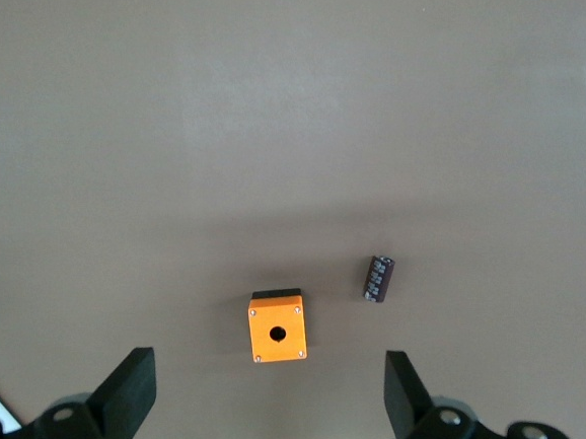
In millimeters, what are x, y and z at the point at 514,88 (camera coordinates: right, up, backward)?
(299, 177, -520)

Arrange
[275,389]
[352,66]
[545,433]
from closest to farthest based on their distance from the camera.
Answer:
[545,433], [352,66], [275,389]

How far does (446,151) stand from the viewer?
535 mm

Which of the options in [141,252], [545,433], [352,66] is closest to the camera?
[545,433]

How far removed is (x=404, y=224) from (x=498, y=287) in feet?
0.570

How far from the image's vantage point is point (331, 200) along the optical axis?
0.546 meters

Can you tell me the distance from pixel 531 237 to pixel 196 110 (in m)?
0.505

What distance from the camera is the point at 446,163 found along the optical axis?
0.538 meters

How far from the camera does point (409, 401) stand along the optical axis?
4.50 inches

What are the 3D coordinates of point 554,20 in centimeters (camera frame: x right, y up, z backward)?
(34.4, 26.2, -50.5)

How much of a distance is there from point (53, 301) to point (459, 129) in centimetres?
62.5

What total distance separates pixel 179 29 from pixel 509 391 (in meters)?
0.711

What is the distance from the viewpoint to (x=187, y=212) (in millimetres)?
547

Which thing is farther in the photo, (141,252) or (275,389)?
(275,389)

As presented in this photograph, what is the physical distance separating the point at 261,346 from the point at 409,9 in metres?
0.481

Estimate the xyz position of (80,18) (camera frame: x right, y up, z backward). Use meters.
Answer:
(-0.272, 0.257, -0.501)

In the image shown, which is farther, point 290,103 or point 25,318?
point 25,318

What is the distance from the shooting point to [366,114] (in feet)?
1.722

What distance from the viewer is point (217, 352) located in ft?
1.922

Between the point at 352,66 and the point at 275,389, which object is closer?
the point at 352,66

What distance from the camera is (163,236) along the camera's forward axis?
0.553 metres

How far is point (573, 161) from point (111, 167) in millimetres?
641

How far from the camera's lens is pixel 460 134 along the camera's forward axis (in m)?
0.531
